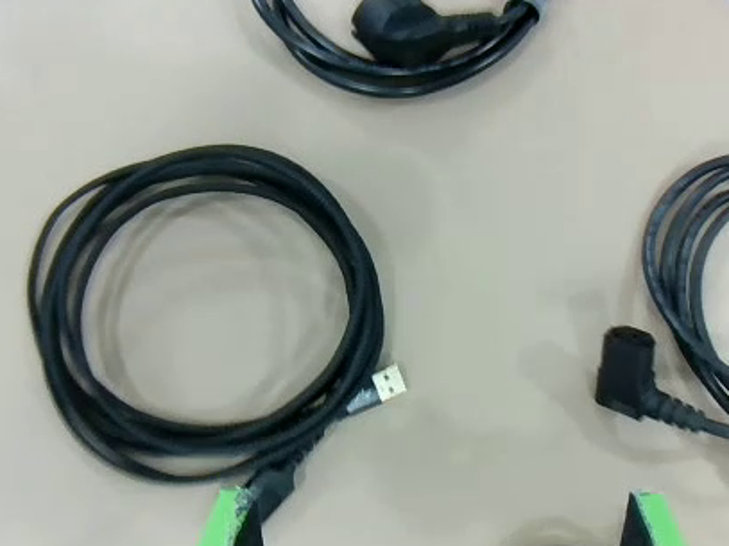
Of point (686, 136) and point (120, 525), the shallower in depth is point (120, 525).
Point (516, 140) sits 12.0 in from the camera.
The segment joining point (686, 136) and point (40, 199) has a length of 13.0 in.
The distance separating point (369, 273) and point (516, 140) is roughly 4.0 in.
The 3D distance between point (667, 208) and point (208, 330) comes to 8.9 in.
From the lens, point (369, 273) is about 10.5 in away.
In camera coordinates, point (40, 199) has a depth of 11.2 in.
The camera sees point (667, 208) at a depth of 11.7 in.
